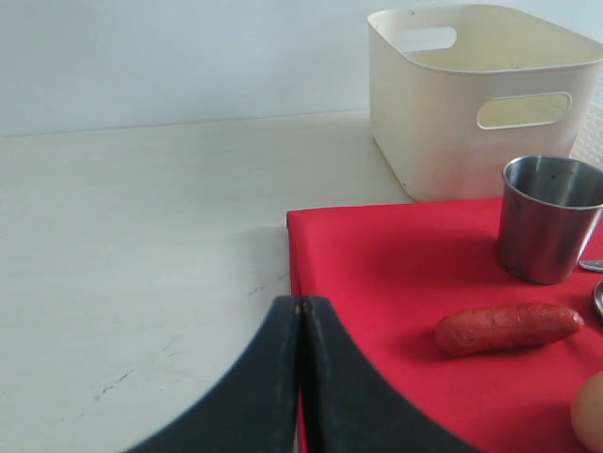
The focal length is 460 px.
- What depth would a depth sensor at the camera report for the point at (319, 136)? No need to be exact.
- Looks like 639 mm.
- depth of the point at (492, 360)
No need to be exact.
- The depth is 316 mm.
- Verify: the cup at (548, 217) has smaller depth from the camera than the point at (154, 100). True or false?
- True
- I need to know: is the point at (214, 197) nearer the camera than the point at (353, 332) is? True or false?
- False
